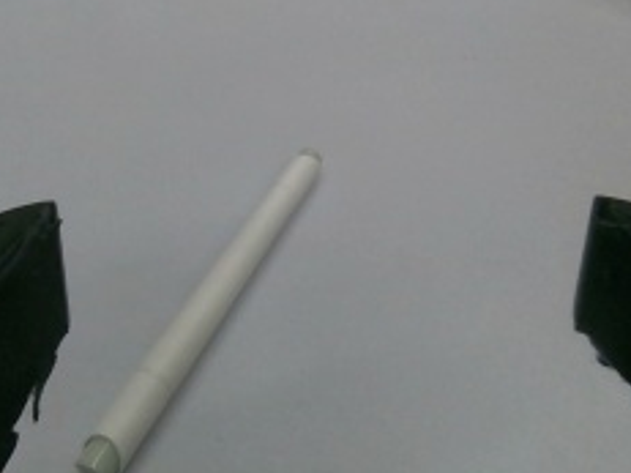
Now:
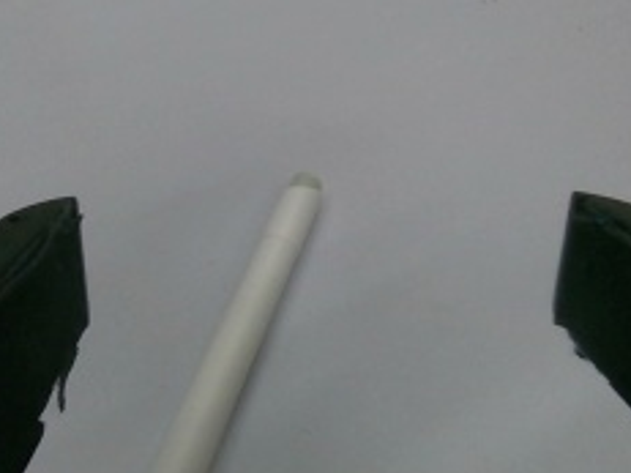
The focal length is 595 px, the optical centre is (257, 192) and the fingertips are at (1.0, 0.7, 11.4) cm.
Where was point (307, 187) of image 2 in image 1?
[311, 157]
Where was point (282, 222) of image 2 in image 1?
[290, 174]
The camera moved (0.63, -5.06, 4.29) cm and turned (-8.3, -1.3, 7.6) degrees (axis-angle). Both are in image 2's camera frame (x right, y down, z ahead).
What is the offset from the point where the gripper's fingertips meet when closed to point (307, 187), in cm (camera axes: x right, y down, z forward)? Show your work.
Match in image 1: (311, 157)
Lens distortion: small
Without the rotation = (311, 157) rotated by (8.3, 1.3, -7.6) degrees = (315, 61)
Parallax in y = 61 - 187 = -126 px
Pixels from centre = 61 - 192 = -131 px
Depth = (focal length * move down - pixels from centre * move ahead) / parallax = (595 * (-5.06) - (-131) * 4.29) / (-126) = (-3010.7 - (-561.99)) / (-126) = -2448.71 / (-126) = 19.4 cm
Right of the camera = (x - centre x) * depth / focal length = (307 - 257) * 19.4 / 595 = 1.6 cm
Down from the camera = (y - centre y) * depth / focal length = (187 - 192) * 19.4 / 595 = -0.2 cm
From the fingertips = (right, down, depth) - fingertips = (1.6, -0.2, 19.4) - (1.0, 0.7, 11.4) = (0.6, -0.9, 8.0) cm
Would closing now pinch that exact spot? no
